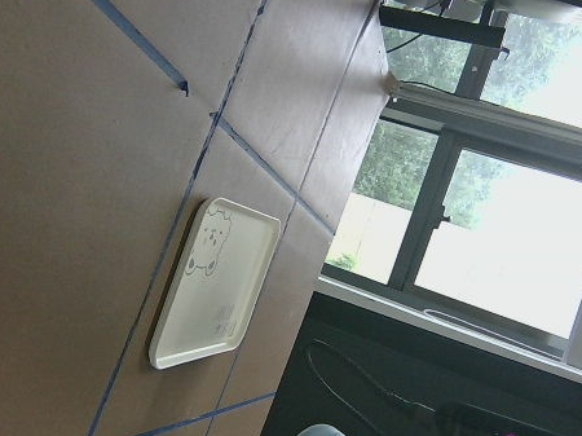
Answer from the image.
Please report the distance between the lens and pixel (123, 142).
529 millimeters
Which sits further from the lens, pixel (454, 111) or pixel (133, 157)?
pixel (454, 111)
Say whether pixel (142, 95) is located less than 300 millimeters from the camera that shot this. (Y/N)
N
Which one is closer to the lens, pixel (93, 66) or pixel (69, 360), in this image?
pixel (93, 66)
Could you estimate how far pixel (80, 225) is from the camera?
511 millimeters
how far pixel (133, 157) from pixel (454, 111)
1038 millimeters
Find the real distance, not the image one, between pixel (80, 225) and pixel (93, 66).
135 millimeters
